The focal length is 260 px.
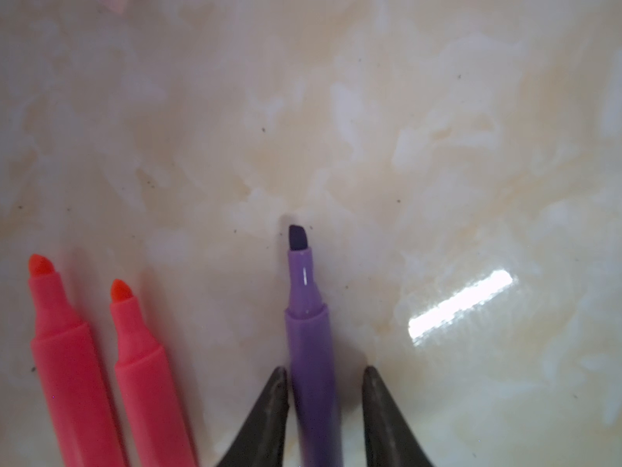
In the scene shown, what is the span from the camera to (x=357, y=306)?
3.66 inches

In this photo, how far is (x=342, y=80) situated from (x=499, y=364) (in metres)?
0.11

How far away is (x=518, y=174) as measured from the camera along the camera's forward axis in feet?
0.27

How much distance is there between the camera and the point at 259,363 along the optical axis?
100 mm

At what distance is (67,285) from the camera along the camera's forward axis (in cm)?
10.4

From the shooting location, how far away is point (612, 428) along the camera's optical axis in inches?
3.51

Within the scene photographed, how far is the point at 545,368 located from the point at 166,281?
14.0cm

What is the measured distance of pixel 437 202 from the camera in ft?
0.28

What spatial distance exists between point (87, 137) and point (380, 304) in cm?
11.6

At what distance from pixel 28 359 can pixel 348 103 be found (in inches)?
6.09

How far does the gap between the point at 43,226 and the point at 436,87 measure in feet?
0.48

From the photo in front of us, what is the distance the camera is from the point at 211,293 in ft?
0.32

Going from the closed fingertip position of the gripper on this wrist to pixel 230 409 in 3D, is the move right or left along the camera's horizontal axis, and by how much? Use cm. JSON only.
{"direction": "left", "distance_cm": 3.5}

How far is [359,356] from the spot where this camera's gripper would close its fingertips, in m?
0.02

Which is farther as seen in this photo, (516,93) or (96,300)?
(96,300)

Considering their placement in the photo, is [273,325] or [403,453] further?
[273,325]

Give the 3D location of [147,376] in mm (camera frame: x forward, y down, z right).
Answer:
(94, 47, -57)

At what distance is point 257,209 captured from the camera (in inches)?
3.62

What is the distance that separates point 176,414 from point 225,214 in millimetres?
72

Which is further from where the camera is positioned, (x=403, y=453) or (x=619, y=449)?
(x=619, y=449)

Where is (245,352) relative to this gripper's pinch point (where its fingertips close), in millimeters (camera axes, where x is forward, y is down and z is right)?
(6, -9, -28)

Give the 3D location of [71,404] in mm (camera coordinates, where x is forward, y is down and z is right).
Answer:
(98, 58, -86)

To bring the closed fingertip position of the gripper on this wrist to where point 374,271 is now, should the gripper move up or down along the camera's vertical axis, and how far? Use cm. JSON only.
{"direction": "up", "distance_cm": 3.8}

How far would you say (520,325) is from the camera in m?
0.09

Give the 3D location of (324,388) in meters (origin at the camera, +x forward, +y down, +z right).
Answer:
(0.088, 0.048, 0.005)
